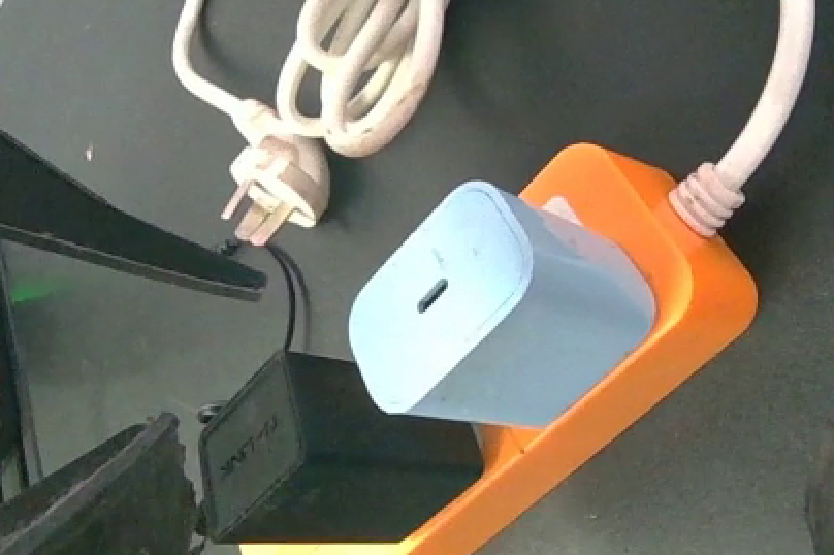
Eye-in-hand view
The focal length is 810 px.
Prompt: Passing an item from the spot of the light blue plug to the spot of the black adapter, which image direction does it move: left or right?
Response: left

Prompt: If some code reports x(the black adapter) < x(the light blue plug) for this photo, which way across the image, right or left, does its x-axis run?
Response: right

